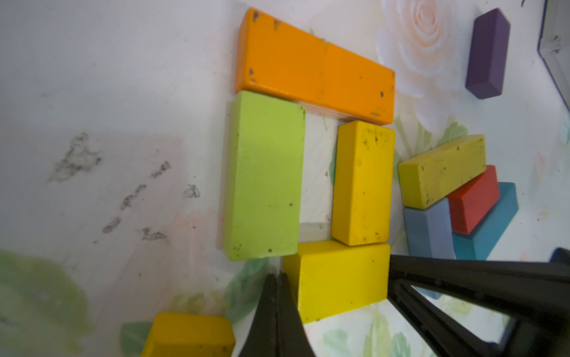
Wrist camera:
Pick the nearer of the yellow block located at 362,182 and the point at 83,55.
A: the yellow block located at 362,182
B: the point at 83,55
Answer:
B
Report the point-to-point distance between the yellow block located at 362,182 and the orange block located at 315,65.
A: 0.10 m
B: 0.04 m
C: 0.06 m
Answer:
C
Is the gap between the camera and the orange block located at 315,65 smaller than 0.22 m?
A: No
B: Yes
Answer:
B
